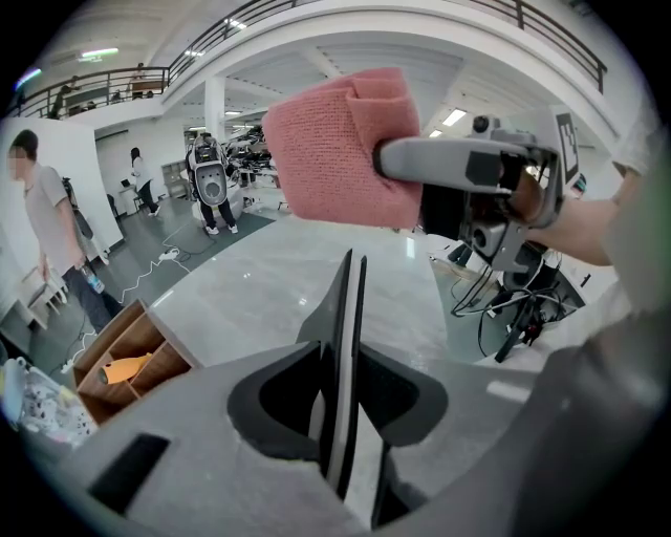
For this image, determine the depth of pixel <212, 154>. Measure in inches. 49.1 in, roughly.
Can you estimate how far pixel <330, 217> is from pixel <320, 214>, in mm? Roughly 8 mm in a straight line.
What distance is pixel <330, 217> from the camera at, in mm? I'd say 105 mm.
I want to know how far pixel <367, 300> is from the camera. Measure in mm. Its depth is about 399 mm.
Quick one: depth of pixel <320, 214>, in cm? Looks like 10.5 cm.
